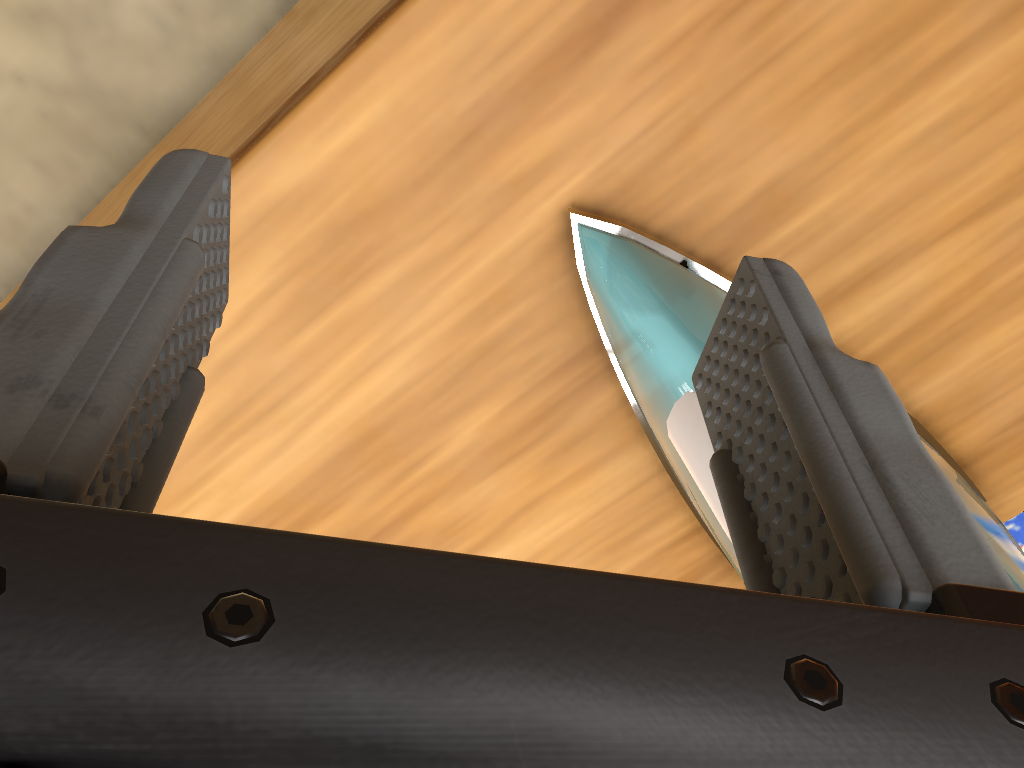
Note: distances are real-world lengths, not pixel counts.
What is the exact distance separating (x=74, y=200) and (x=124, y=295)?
1.238m

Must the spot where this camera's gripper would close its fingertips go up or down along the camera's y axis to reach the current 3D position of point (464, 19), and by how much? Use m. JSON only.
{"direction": "up", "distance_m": 0.100}

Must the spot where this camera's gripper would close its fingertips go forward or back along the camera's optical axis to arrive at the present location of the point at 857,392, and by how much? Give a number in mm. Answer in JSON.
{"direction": "back", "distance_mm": 33}

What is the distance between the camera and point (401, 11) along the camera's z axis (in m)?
0.278

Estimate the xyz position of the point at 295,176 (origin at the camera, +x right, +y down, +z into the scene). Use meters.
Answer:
(-0.076, -0.073, 0.303)

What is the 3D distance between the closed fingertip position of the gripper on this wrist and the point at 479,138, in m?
0.164

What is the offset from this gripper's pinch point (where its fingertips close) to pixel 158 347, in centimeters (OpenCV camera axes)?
(-3.6, 1.5, -5.1)

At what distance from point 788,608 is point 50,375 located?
75 millimetres

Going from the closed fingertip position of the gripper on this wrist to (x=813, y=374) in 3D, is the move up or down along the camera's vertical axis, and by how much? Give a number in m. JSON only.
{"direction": "down", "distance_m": 0.018}

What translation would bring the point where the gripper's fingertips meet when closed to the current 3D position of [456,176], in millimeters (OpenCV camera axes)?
(-15, -56, 156)

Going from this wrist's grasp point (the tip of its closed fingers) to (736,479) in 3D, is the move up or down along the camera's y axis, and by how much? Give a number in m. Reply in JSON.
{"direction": "down", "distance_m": 0.034}

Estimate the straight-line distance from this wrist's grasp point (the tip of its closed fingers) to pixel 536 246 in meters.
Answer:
0.178

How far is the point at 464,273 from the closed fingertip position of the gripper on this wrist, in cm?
17.9

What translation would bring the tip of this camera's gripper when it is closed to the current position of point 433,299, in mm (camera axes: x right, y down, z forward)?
(-25, -14, 182)

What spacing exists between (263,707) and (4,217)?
4.415 ft

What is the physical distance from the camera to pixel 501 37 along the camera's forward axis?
0.933 feet

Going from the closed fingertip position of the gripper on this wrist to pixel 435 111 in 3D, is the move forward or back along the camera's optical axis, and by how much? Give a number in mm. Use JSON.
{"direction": "forward", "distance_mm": 143}

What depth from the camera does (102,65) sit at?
1.092 m

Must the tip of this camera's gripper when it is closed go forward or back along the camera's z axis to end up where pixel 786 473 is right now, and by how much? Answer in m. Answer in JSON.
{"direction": "back", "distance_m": 0.030}

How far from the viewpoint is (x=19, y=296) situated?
0.098 meters
